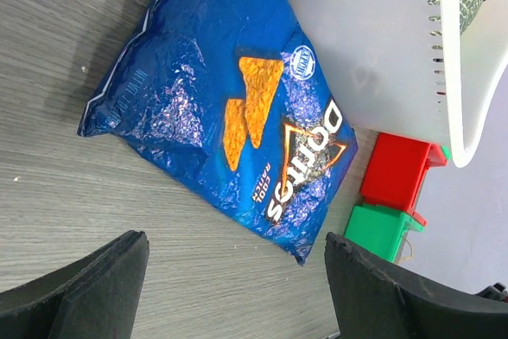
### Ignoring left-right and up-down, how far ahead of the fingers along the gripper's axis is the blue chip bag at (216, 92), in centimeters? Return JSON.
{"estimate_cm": 11.2}

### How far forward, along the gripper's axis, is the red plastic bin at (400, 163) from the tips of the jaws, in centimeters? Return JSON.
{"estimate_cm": 26.7}

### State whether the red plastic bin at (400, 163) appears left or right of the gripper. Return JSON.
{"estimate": "right"}

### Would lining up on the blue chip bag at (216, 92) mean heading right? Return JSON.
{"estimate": false}

